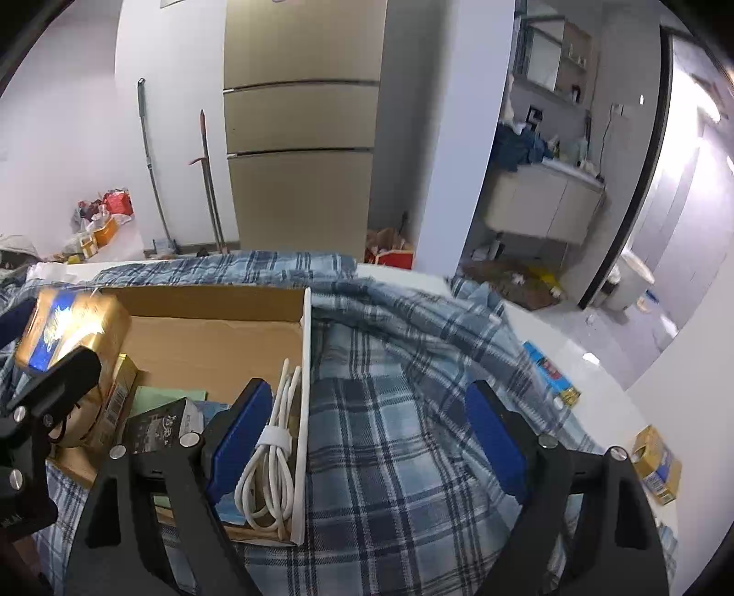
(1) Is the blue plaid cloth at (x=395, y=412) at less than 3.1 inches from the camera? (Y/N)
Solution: N
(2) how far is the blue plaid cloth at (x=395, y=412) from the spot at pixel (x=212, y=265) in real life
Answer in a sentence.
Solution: They're about 10 inches apart.
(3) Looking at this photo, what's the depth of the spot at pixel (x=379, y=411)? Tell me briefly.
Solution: Around 7 inches.
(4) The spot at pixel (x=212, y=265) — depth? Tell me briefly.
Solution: 12 inches from the camera.
